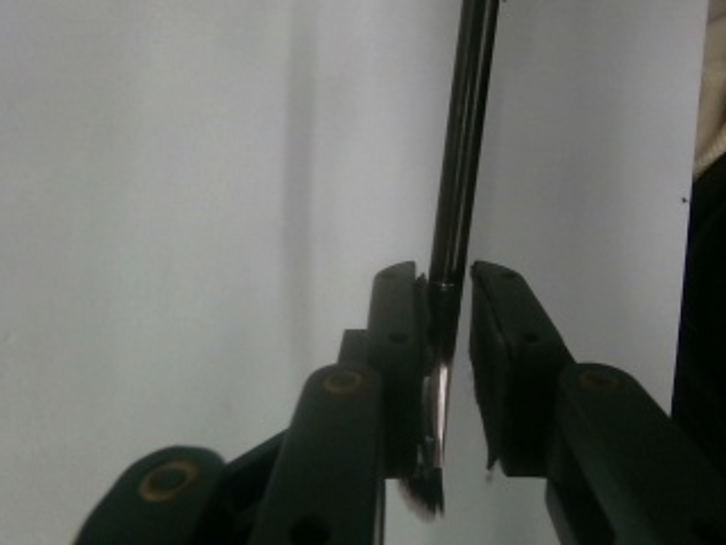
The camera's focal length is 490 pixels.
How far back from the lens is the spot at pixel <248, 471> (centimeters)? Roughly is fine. 7 centimeters.
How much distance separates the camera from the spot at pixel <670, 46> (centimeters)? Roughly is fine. 17 centimeters.
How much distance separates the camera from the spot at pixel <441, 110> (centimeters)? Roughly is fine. 17 centimeters.
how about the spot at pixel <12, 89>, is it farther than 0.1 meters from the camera Yes.
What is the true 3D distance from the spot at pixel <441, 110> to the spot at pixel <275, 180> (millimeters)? 61 millimeters.
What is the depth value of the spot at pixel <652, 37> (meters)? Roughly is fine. 0.17 meters.
